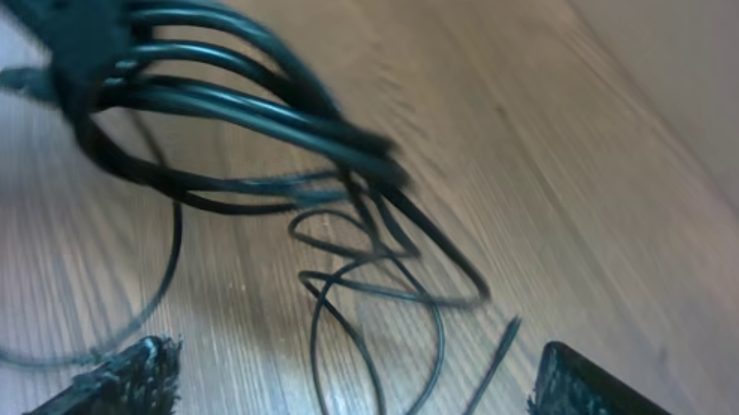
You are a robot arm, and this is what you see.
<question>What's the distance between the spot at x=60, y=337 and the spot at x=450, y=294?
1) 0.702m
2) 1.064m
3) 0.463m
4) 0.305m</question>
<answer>4</answer>
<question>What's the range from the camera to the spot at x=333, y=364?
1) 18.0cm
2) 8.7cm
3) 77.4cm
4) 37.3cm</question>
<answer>4</answer>
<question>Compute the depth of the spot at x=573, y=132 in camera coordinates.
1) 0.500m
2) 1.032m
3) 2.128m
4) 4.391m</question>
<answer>1</answer>
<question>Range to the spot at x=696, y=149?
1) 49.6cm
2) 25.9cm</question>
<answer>1</answer>
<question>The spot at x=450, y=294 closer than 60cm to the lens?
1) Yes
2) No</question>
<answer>1</answer>
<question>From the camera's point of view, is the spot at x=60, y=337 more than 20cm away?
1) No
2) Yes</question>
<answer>2</answer>
